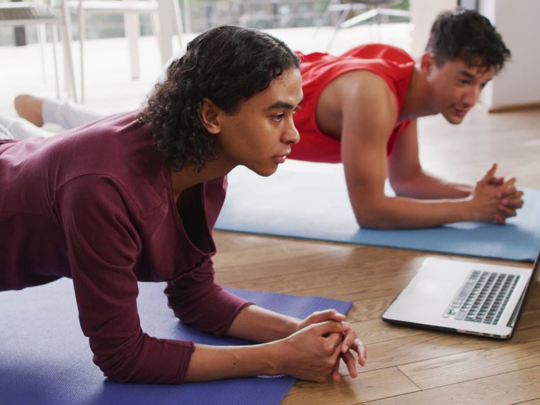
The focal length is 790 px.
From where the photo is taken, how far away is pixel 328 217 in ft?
7.21

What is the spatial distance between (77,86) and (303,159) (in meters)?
2.56

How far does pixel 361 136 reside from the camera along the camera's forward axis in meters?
1.90

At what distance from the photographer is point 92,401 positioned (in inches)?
51.0

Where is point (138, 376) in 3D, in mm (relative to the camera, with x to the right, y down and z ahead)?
(-215, 285, 1294)

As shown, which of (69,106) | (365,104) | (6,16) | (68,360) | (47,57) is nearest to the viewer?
(68,360)

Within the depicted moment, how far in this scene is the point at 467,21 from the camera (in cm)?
188

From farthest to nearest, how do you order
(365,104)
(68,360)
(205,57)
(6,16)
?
(6,16), (365,104), (68,360), (205,57)

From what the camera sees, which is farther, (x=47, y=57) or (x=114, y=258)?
(x=47, y=57)

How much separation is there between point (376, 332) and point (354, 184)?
0.51 metres

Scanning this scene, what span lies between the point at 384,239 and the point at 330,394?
745 mm

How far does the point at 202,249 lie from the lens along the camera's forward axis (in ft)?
4.53

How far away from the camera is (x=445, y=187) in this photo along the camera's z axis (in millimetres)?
2241

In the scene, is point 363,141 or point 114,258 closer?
point 114,258

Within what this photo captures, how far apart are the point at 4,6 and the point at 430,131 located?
79.5 inches

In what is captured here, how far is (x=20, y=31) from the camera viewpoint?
541cm

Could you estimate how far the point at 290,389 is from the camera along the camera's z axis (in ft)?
4.35

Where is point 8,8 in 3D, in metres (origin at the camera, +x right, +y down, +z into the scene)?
(-1.18, -0.87, 3.60)

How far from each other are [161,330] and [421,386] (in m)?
0.52

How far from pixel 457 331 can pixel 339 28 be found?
11.6ft

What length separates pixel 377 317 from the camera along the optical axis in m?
1.60

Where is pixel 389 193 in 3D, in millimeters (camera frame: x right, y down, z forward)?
(361, -27, 2366)
